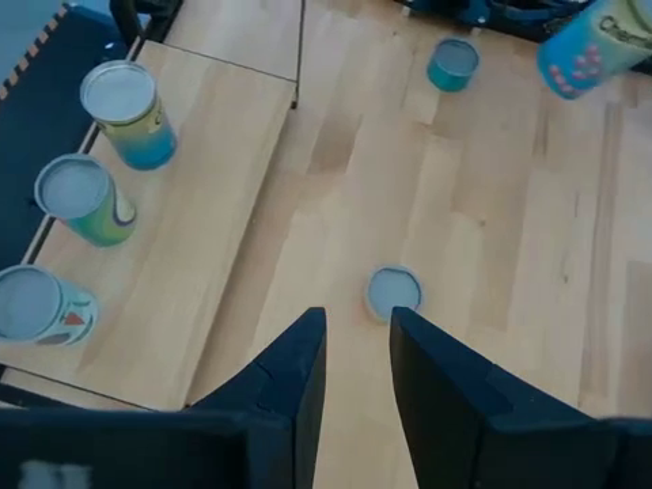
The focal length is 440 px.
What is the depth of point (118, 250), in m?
0.47
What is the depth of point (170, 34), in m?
0.60
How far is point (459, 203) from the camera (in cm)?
56.2
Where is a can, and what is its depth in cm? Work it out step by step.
Location: (122, 102)
Edge pixels: (105, 133), (158, 95)
Span in pixels = √((158 - 105)² + (133 - 95)²) = 65 px
True span ≈ 6.3 cm
Distance = focal length · true span / span in pixels = 440 · 6.3 / 65 = 42.6 cm
